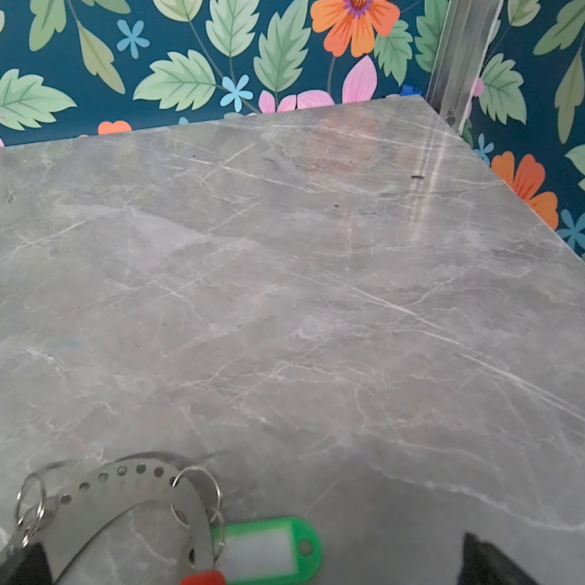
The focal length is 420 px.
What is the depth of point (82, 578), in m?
0.160
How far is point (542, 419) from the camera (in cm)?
19.3
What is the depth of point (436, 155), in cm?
34.0
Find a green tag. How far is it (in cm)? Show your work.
Location: (273, 549)
Edge pixels: (216, 561), (321, 548)
Size in the image = √((321 − 216)² + (561 − 548)²) = 106 px
True size ≈ 4.0 cm
Distance from the camera = focal length × true size / size in the image = 420 × 4.0 / 106 = 15.8 cm
